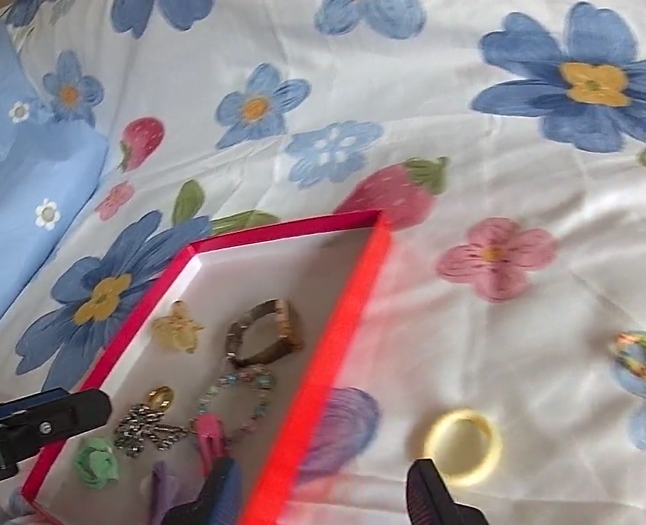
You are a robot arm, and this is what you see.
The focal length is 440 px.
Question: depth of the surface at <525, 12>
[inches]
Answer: Maybe 16.8 inches.

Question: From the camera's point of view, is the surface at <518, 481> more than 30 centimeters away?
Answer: No

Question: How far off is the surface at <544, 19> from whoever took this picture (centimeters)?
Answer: Roughly 42.1 centimeters.

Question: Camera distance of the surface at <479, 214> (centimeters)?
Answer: Roughly 31.6 centimeters from the viewpoint.

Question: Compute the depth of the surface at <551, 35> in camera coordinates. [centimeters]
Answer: About 42.5 centimeters from the camera.

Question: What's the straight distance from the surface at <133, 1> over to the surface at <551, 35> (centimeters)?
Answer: Just about 58.2 centimeters.

